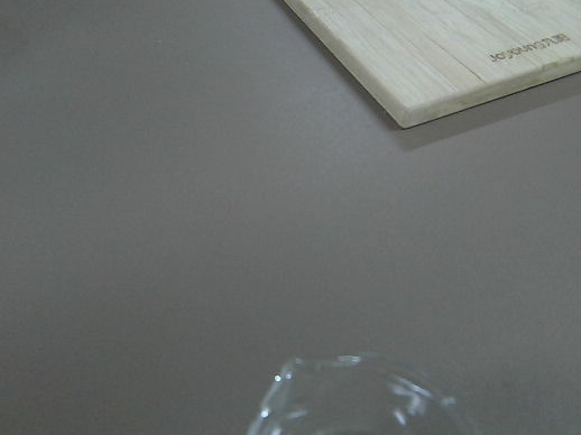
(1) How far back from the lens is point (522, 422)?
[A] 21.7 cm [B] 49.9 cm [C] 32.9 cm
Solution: [A]
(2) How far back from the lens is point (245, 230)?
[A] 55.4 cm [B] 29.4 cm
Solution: [B]
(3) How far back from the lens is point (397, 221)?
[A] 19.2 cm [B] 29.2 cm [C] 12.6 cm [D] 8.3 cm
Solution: [B]
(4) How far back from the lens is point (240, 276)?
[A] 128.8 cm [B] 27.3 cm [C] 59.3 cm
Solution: [B]
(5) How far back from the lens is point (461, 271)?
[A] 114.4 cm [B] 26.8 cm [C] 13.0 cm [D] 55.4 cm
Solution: [B]
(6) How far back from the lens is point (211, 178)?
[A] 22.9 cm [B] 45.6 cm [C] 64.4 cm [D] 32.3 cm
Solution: [D]
